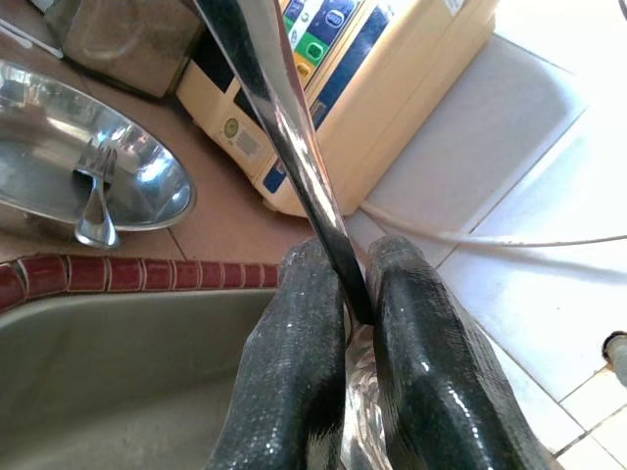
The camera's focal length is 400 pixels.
Q: Depth reading at the fork at pixel x=98, y=196? Measure in meters.
A: 0.206 m.
Q: Depth reading at pixel x=264, y=171? Measure in meters.
A: 0.356 m.
Q: Depth reading at pixel x=142, y=205? Measure in meters.
A: 0.250 m.
Q: Depth reading at the small steel bowl at pixel x=78, y=186? Measure in meters.
A: 0.247 m.
Q: Depth reading at pixel x=112, y=163? Measure in meters.
A: 0.268 m.
